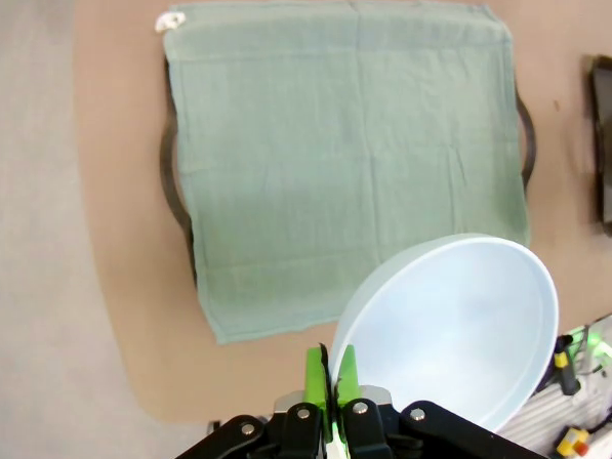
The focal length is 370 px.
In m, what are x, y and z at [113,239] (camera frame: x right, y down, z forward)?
(-0.198, 0.010, 0.347)

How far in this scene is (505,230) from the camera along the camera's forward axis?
42.0 cm

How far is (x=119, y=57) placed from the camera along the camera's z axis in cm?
31.4

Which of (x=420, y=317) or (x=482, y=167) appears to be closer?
(x=420, y=317)

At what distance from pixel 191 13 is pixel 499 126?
369 mm

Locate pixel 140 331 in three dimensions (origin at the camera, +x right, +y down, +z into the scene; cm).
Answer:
(-18.3, 11.3, 37.4)

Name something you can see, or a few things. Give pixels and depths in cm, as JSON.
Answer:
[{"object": "bowl", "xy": [453, 329], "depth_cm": 16.8}, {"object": "mat", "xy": [343, 144], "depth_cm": 37.2}]

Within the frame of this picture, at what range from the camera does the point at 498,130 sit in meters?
0.398

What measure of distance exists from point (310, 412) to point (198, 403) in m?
0.373

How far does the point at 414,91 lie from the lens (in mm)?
381

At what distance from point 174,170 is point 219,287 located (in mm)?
127

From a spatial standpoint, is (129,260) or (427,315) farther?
(129,260)

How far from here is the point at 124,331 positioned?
369 millimetres

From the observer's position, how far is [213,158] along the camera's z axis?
350 mm

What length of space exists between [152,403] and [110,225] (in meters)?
0.222

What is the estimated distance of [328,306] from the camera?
405mm

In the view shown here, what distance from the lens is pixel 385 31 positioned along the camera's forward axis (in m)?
0.364
